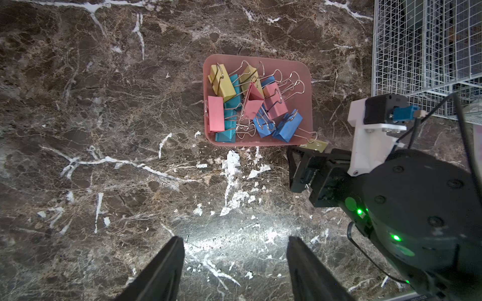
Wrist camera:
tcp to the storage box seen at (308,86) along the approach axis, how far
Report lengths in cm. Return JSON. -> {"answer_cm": 28.6}
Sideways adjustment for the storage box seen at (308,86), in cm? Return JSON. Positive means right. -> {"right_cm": 14.3}
